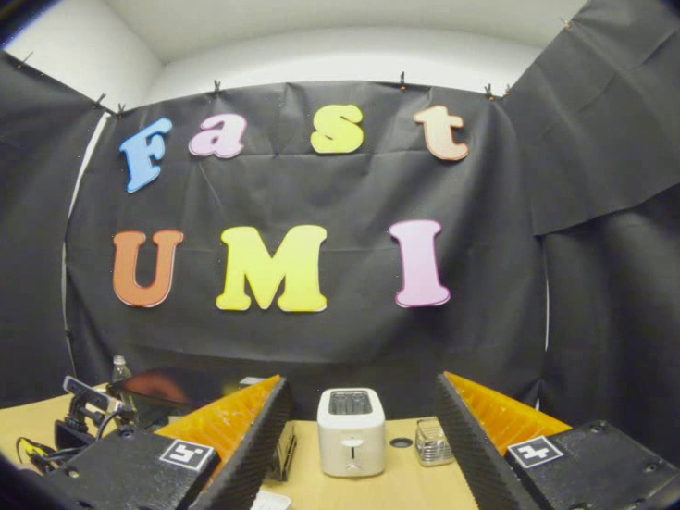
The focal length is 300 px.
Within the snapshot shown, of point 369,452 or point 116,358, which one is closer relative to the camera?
point 369,452

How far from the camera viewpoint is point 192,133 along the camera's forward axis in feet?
3.374

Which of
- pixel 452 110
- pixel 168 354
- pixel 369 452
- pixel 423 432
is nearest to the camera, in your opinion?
pixel 369 452

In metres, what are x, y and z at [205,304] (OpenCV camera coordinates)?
(-0.442, 0.180, 0.894)

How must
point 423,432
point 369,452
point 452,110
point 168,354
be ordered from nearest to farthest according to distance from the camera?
point 369,452, point 423,432, point 168,354, point 452,110

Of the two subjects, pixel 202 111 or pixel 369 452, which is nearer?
pixel 369 452

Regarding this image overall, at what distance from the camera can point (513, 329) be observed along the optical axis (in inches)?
32.96

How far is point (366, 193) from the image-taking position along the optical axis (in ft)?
3.180

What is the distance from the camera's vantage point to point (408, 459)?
19.97 inches

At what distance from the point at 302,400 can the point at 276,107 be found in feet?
4.006

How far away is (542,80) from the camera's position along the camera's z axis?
2.357ft

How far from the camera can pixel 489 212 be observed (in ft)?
3.074

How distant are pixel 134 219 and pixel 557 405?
5.493ft

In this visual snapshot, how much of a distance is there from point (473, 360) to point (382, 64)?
57.29 inches

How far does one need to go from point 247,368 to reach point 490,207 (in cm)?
102.5

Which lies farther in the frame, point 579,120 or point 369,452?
point 579,120

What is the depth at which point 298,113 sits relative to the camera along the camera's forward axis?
3.412 ft

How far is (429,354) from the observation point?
2.780 feet

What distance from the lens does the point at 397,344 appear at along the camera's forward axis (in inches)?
33.78

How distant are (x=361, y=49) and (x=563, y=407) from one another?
6.286ft

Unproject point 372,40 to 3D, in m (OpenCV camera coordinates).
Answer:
(0.158, -1.304, 1.182)

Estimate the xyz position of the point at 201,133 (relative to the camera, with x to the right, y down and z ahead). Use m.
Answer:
(-0.567, -0.562, 1.023)

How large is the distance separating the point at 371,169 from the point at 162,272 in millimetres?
838
